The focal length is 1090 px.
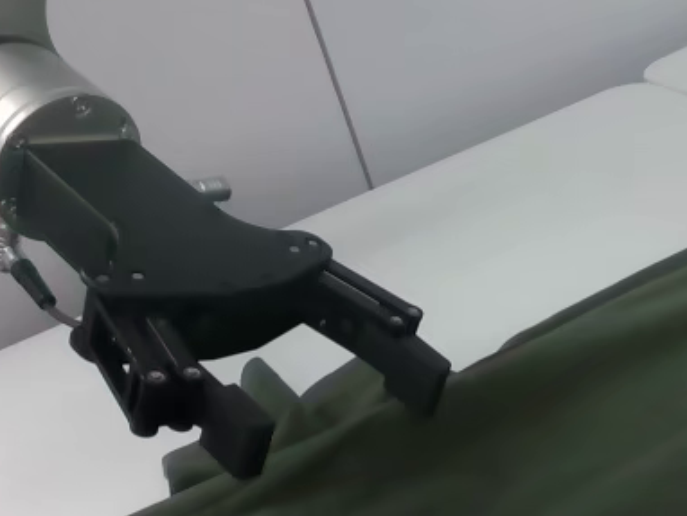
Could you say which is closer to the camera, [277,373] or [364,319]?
[364,319]

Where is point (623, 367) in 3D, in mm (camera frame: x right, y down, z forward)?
(127, 50, 488)

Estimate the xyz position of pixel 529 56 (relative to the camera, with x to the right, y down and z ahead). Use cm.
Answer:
(14.4, -15.5, 84.4)

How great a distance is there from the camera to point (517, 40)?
83.6 centimetres

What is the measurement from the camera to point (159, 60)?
0.774 m

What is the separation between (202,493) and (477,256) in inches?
9.26

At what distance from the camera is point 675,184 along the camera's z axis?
0.641 m

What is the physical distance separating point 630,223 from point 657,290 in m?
0.085

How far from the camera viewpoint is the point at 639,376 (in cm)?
47.9

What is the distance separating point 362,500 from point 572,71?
0.500m

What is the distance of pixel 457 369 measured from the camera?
53.6 centimetres

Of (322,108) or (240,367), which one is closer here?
(240,367)

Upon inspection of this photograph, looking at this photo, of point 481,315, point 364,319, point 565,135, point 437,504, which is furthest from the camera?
point 565,135

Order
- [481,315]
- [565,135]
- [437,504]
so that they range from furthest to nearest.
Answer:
[565,135] > [481,315] > [437,504]

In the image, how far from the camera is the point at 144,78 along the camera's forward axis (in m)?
0.776

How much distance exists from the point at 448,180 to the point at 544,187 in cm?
8.5

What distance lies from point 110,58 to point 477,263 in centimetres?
30.2

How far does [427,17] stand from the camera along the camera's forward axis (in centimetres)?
81.3

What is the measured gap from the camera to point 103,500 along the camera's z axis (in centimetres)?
53.6

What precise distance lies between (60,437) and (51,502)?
6.5 centimetres

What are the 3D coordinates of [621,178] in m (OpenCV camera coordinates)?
(0.173, -0.049, 0.674)

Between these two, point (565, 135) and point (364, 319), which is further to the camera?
point (565, 135)

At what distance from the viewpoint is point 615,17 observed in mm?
851
